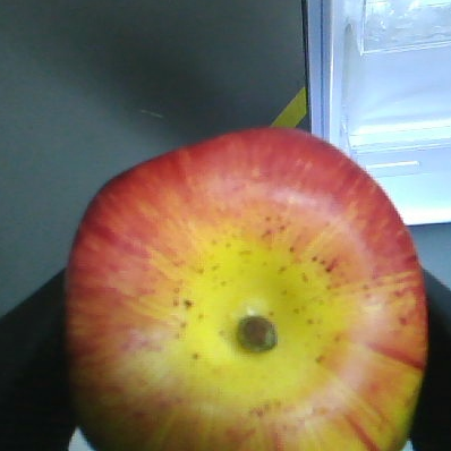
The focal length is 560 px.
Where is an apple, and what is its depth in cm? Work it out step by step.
Position in the image: (246, 303)
Opposite edges: (66, 289), (423, 289)
Apparent size = 423 - 66 = 357 px
Real size ≈ 6.1 cm
Depth = focal length * real size / apparent size = 560 * 6.1 / 357 = 9.6 cm
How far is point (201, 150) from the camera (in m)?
0.103
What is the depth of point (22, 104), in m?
1.532
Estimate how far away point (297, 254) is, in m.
0.096
